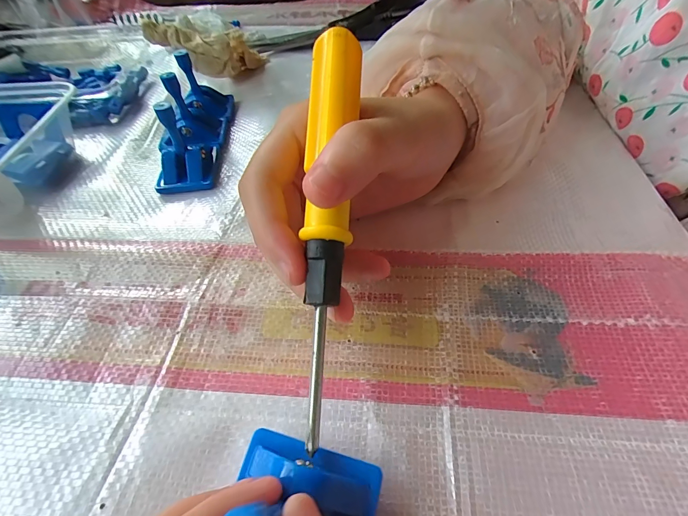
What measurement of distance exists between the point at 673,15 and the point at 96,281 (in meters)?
0.33

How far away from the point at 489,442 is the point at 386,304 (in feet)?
0.21

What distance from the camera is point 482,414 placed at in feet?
0.42

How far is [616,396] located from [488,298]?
0.182ft

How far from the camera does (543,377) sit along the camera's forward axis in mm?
134

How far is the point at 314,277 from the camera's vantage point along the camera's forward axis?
0.370ft

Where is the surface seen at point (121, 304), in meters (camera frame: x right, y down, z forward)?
(-0.102, 0.021, 0.162)

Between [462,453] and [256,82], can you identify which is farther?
[256,82]

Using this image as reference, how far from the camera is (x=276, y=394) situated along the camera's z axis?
5.33 inches

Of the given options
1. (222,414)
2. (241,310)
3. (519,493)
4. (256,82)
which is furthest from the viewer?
(256,82)

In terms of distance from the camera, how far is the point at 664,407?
125 mm

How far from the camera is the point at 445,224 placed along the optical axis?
7.35 inches

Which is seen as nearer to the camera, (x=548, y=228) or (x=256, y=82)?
(x=548, y=228)

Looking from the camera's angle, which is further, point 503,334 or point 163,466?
point 503,334

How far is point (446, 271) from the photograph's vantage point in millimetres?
167

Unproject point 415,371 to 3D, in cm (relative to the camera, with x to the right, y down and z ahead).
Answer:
(2.8, 4.5, 13.8)

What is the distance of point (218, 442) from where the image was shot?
0.413 ft

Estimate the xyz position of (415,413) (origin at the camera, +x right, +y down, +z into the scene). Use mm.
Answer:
(26, 57, 129)

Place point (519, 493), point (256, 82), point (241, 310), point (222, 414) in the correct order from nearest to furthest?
1. point (519, 493)
2. point (222, 414)
3. point (241, 310)
4. point (256, 82)

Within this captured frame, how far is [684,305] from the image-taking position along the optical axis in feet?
0.48

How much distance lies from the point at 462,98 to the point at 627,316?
118 mm
